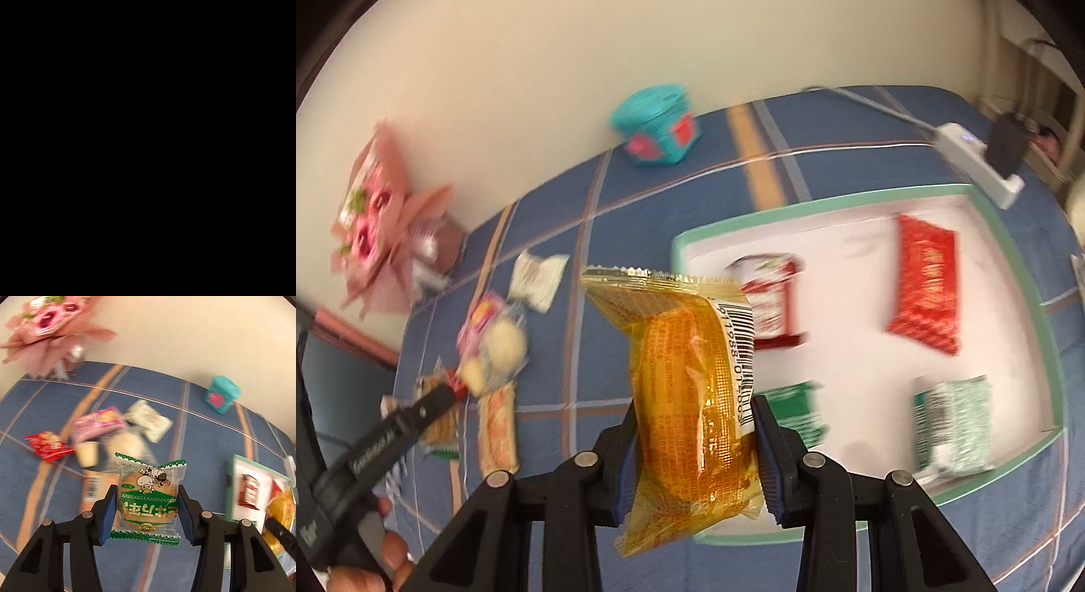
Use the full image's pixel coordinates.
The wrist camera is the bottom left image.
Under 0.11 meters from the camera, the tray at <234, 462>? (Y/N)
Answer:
N
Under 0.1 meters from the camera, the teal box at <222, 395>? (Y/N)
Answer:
N
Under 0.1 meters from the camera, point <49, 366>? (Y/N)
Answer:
N
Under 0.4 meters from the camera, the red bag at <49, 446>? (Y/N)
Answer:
Y
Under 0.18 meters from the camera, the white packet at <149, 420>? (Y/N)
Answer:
N
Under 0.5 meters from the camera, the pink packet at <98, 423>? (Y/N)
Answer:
Y
